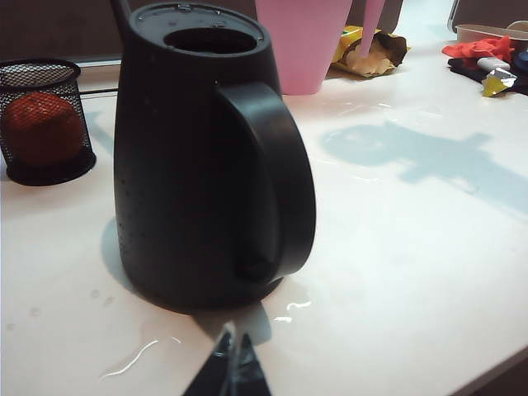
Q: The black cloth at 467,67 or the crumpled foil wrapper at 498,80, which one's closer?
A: The crumpled foil wrapper.
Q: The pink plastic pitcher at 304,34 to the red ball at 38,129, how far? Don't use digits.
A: Thirty-eight centimetres.
